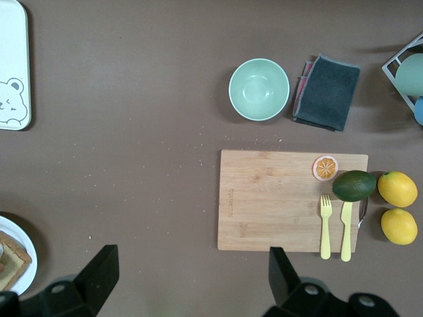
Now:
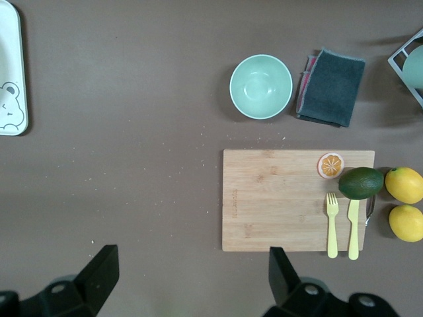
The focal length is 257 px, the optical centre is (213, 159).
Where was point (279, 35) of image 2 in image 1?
[278, 40]
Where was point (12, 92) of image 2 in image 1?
[17, 88]
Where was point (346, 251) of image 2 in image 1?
[339, 252]
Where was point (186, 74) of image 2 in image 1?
[186, 75]
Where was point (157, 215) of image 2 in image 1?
[154, 213]
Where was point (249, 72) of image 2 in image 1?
[248, 76]
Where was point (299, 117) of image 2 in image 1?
[295, 120]
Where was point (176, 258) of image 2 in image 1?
[172, 256]
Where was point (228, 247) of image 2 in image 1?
[223, 246]
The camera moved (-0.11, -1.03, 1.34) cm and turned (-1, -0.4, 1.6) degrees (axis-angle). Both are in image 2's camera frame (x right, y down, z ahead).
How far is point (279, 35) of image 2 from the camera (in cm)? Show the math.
Match in image 1: (278, 40)
Lens distortion: small
With the camera's turn undone = (278, 40) rotated by (1, 0.4, -1.6) degrees = (277, 32)
Shift in y = 32 - 35 = -3 px, too small to triangulate
Estimated depth ≈ 51.8 cm
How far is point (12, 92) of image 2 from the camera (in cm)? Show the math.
Match in image 1: (17, 88)
Lens distortion: small
With the camera's turn undone = (17, 88) rotated by (1, 0.4, -1.6) degrees = (17, 89)
Shift in x = 17 - 12 = 5 px, too small to triangulate
Estimated depth ≈ 53.4 cm
